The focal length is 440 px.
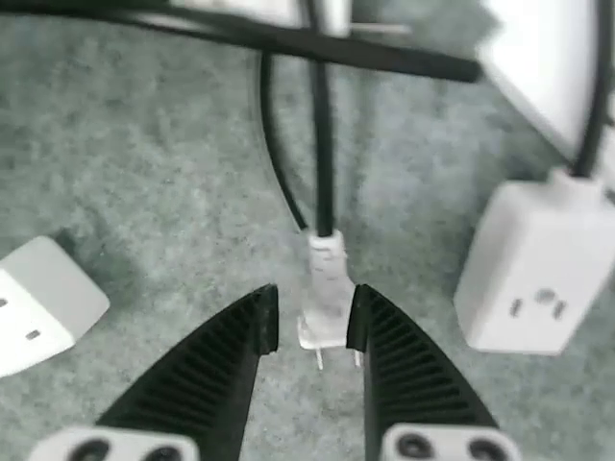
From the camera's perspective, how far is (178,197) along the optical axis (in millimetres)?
139

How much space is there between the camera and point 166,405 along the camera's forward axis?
0.278 ft

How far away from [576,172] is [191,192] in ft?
0.372

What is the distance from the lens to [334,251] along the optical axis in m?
0.143

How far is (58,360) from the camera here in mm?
164

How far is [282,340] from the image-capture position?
16.4cm

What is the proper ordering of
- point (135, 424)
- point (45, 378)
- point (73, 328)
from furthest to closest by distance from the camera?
point (45, 378)
point (73, 328)
point (135, 424)

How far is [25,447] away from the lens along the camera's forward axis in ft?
0.593

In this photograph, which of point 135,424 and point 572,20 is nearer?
point 135,424

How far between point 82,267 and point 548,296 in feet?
0.496

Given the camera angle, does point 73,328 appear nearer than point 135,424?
No

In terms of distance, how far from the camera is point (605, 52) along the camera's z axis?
0.116 m

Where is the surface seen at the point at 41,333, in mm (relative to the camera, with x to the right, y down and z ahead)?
(-82, 34, 138)

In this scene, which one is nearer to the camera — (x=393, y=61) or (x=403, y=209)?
(x=393, y=61)

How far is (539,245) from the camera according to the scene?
0.124m

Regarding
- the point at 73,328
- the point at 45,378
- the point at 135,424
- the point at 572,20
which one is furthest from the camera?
the point at 45,378

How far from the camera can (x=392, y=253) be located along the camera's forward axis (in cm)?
15.0

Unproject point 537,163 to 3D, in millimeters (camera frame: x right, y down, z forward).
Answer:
(74, -20, 139)

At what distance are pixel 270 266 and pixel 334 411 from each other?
0.073 m

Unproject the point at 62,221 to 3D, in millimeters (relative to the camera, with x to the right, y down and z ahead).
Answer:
(-78, -2, 143)

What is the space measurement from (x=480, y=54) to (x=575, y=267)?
6.7 cm

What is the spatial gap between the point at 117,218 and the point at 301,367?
0.087 metres

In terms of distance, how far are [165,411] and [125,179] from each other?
79 mm
